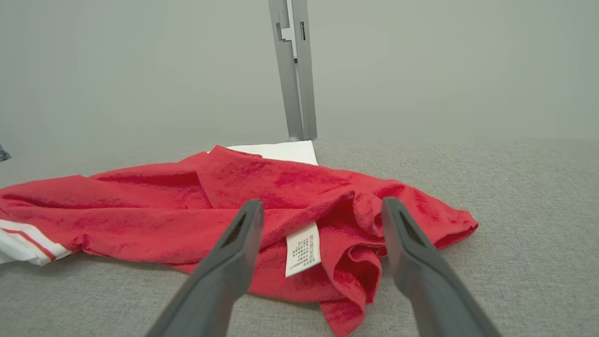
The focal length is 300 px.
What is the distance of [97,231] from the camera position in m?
0.26

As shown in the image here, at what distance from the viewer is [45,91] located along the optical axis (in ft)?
2.77

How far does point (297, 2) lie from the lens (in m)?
0.63

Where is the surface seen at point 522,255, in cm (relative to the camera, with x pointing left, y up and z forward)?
(-17.0, -6.6, 21.4)

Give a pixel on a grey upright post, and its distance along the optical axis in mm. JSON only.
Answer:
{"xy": [291, 57], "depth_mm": 687}

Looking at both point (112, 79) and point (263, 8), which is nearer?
point (263, 8)

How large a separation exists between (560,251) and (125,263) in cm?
35.1

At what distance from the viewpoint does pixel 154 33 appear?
2.338 feet

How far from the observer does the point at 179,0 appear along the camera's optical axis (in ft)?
2.19

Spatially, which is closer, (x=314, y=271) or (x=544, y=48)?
(x=314, y=271)

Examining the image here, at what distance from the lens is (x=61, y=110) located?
0.87 meters

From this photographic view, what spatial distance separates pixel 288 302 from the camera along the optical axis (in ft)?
0.67

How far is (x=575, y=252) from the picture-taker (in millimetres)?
212

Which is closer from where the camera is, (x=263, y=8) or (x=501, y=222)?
(x=501, y=222)

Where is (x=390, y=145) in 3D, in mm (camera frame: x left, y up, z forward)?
(-124, 31, 402)

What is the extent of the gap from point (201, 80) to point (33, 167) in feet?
1.29

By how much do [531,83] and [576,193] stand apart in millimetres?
451

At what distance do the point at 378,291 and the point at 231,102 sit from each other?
0.66 meters
